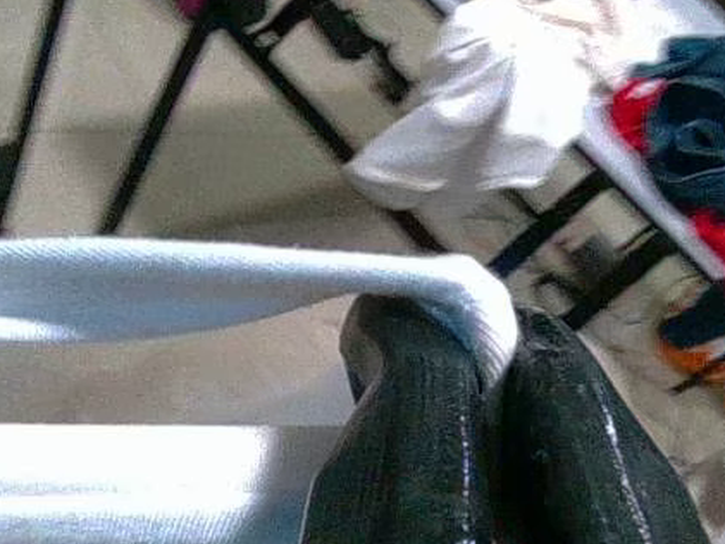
Find the distance between the spot at pixel (195, 513) and the camera. Answer in a sentence.
Answer:
The estimated depth of the spot at pixel (195, 513) from the camera is 89 mm.
The spot at pixel (538, 417) and the spot at pixel (195, 513): distance? Answer in a sentence.
Answer:
In the real scene, the spot at pixel (538, 417) and the spot at pixel (195, 513) are separated by 47 mm, point to point.
Depth reading at the spot at pixel (476, 157)? Answer in a sentence.
Answer:
The spot at pixel (476, 157) is at a depth of 634 mm.
Say how far the spot at pixel (476, 157) is from the spot at pixel (61, 531). Answer in a sentence.
Answer:
The spot at pixel (476, 157) and the spot at pixel (61, 531) sit about 579 mm from each other.
Tell me if the spot at pixel (557, 494) is beyond 20 mm from the camera.
Answer:
Yes
How far is the spot at pixel (538, 417) from where the picture was taken? Answer in a sentence.
Answer:
From the viewpoint of this photo, the spot at pixel (538, 417) is 66 mm away.
